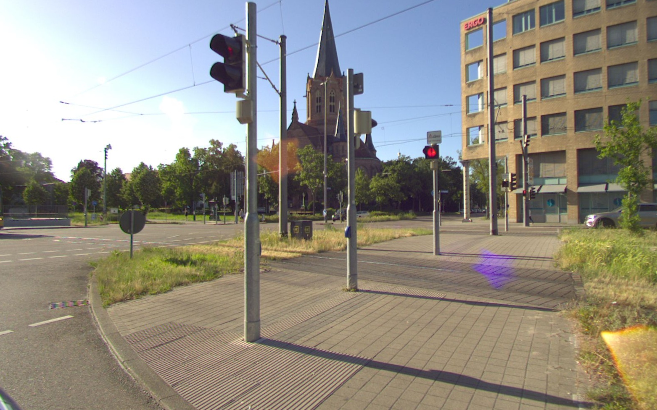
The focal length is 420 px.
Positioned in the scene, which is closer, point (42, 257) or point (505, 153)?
point (42, 257)

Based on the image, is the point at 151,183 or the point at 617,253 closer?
the point at 617,253

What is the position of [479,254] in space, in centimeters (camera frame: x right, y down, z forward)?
(414, 131, 1143)

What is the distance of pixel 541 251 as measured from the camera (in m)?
12.0

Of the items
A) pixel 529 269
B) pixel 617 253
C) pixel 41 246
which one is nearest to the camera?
pixel 529 269

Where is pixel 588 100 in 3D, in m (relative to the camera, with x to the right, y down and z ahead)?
(23.68, -9.21, 37.67)

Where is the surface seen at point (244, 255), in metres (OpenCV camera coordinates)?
(-2.39, 1.40, 12.01)

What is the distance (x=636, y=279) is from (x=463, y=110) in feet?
139

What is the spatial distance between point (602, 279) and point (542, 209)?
122 ft

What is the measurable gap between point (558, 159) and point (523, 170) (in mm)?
3408

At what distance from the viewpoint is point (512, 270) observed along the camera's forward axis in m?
8.78

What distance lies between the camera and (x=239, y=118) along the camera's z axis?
4375 mm

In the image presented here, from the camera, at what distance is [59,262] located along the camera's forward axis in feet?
35.2

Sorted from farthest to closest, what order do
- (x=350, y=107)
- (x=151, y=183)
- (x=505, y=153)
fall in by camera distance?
(x=151, y=183)
(x=505, y=153)
(x=350, y=107)

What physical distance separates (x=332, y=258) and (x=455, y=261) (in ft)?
10.6

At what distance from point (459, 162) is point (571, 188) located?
62.8ft

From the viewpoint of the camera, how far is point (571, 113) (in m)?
38.5

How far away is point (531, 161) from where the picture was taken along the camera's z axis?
122 feet

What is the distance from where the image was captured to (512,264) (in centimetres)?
941

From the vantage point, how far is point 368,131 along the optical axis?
700cm

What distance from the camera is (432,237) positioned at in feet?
59.6

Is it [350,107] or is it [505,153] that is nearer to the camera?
[350,107]

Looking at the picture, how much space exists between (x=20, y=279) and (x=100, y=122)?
15616 millimetres
